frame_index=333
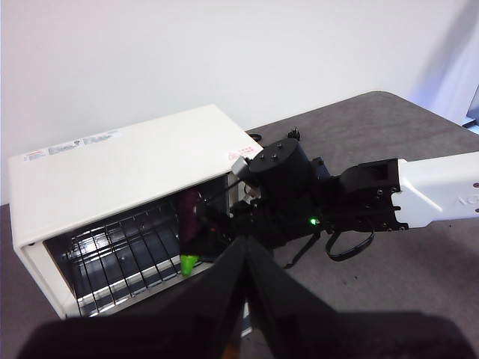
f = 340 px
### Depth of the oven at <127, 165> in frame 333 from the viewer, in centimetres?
Roughly 51.5 cm

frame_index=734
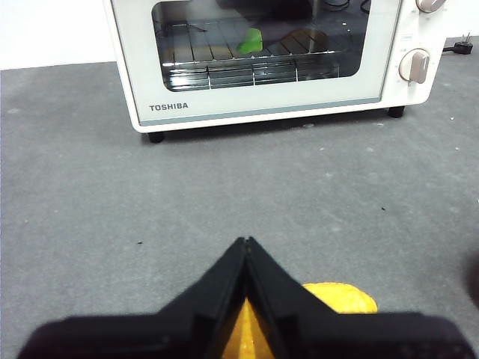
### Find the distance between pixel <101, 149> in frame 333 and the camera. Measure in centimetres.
Roughly 55.1 cm

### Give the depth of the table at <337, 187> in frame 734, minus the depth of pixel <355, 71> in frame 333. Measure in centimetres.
-73.4 cm

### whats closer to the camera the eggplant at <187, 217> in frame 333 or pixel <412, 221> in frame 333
Pixel <412, 221> in frame 333

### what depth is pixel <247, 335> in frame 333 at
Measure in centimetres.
Roughly 51.9 cm

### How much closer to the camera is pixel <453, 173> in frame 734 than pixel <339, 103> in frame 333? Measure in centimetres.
74.9 cm

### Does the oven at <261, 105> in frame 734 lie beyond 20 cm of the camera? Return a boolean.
True

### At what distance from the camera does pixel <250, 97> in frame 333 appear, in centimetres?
Roughly 93.2 cm

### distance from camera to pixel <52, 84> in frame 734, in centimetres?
Roughly 60.1 cm

